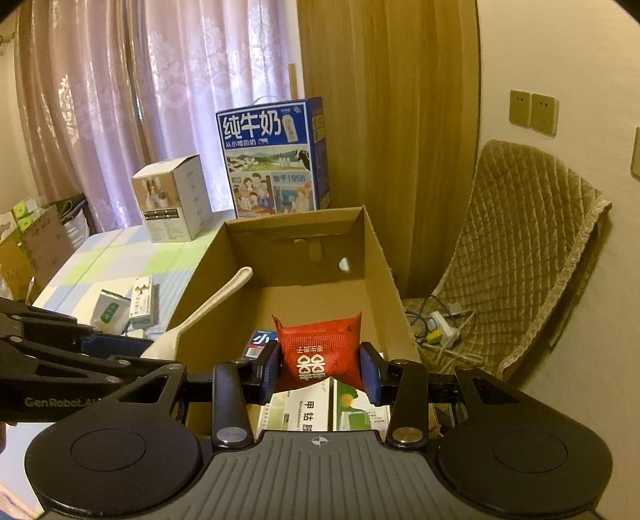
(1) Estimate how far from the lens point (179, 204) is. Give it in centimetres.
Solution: 60.8
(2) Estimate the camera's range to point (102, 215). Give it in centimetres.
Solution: 148.7
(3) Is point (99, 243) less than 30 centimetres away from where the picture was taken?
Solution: Nope.
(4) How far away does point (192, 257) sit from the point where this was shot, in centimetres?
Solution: 60.5
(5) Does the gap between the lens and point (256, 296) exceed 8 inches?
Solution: Yep.
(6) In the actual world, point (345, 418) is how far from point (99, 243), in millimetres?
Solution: 862
